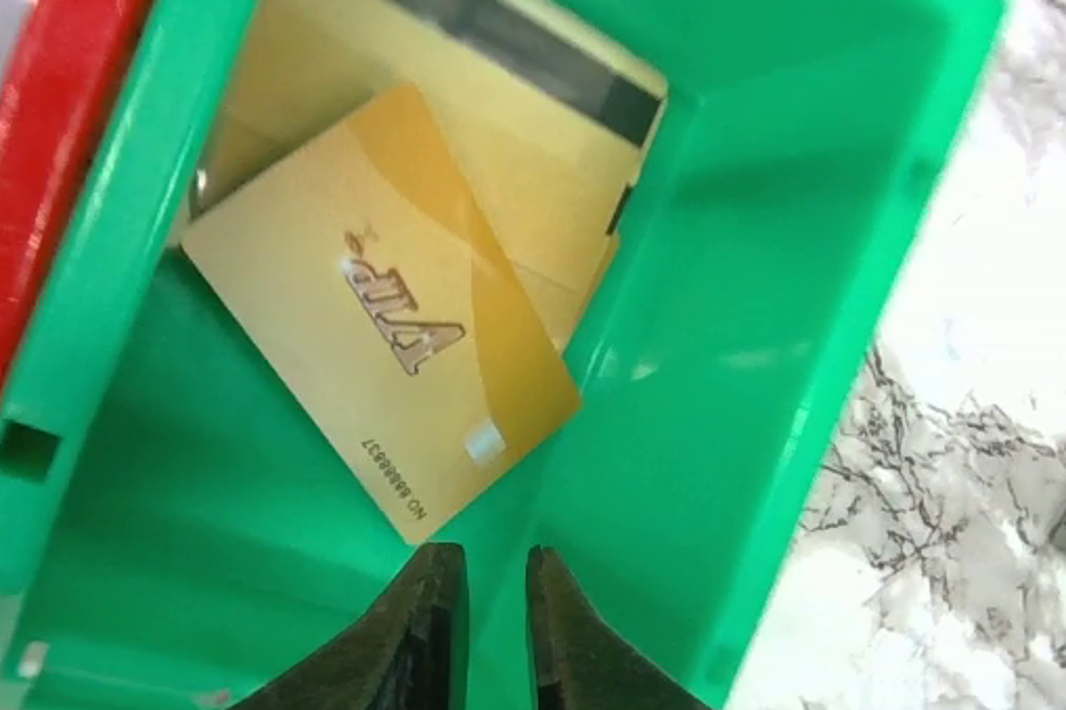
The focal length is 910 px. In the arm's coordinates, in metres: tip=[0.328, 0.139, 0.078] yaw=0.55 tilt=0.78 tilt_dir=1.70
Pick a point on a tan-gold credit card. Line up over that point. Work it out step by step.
Tan-gold credit card: pixel (352, 260)
Going straight down, the gripper lands at: (407, 493)
Gap right in the image ≈ -0.010 m
Gap up in the image ≈ 0.050 m
Image right, in the arm's axes = (cos(yaw), sin(yaw)) = (cos(0.55), sin(0.55)) = (0.853, 0.523)
Image up, in the arm's axes = (-sin(yaw), cos(yaw)) = (-0.523, 0.853)
Move = gap right × image right + gap up × image up = -0.010 × (0.853, 0.523) + 0.050 × (-0.523, 0.853) = (-0.035, 0.037) m
Goal = tip + move = (0.328, 0.139) + (-0.035, 0.037) = (0.293, 0.176) m
Distance to move = √((-0.035)² + 0.037²) = 0.051 m
Lined up already (within 0.02 m)? 0.051 ≥ 0.02, so no
